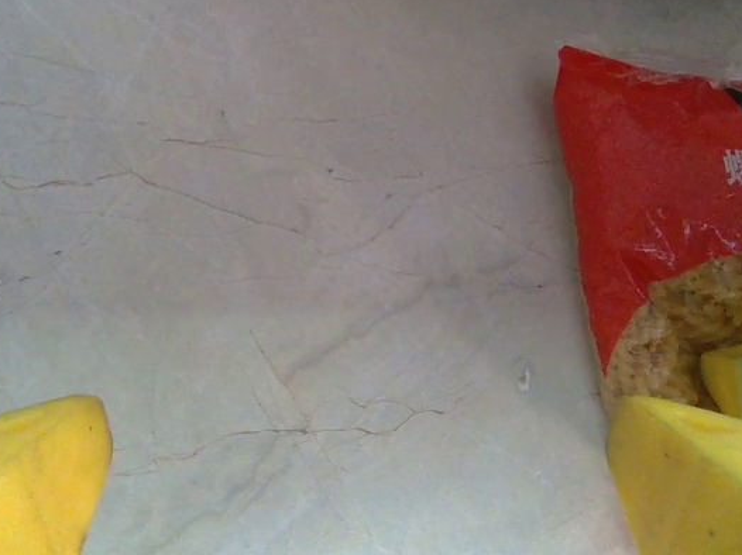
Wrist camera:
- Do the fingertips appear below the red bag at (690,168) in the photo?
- Yes.
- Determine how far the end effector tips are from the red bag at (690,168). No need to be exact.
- 7 inches.
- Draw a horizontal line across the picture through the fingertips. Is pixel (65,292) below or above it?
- Above.
